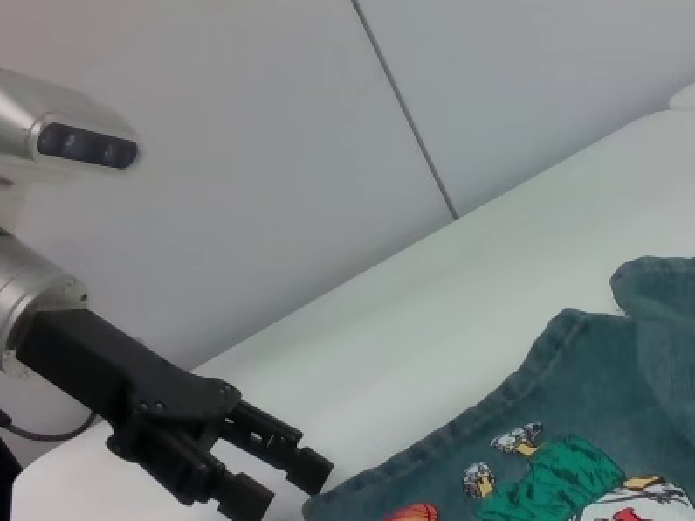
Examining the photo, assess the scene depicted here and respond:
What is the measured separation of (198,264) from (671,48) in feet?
1.43

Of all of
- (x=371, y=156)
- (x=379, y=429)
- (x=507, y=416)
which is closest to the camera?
(x=507, y=416)

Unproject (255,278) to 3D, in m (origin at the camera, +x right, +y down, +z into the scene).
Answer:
(-0.073, 0.015, 0.856)

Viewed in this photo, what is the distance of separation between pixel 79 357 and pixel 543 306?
0.27 m

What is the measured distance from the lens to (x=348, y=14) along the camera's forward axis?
825 mm

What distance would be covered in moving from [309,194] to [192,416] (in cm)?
40.8

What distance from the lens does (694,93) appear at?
34.08 inches

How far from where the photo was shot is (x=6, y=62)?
2.535 ft

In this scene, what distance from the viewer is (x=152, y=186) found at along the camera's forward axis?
2.689ft

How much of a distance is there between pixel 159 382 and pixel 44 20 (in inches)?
15.55

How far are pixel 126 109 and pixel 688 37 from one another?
0.47 meters

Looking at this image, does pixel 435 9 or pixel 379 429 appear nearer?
pixel 379 429

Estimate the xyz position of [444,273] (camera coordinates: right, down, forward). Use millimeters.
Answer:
(70, 9, 761)

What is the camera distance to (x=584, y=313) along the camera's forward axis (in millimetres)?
540

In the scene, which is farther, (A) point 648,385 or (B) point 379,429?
(B) point 379,429

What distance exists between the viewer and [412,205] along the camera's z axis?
87.2 centimetres

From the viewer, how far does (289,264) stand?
860 mm

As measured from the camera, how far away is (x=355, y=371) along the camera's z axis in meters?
0.67

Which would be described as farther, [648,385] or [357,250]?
[357,250]

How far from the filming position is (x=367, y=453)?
55.2cm

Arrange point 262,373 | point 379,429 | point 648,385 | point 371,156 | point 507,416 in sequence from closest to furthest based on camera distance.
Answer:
point 648,385
point 507,416
point 379,429
point 262,373
point 371,156

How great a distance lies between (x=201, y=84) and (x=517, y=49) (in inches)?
10.08

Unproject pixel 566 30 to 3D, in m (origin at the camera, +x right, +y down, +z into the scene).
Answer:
(0.180, -0.189, 0.869)
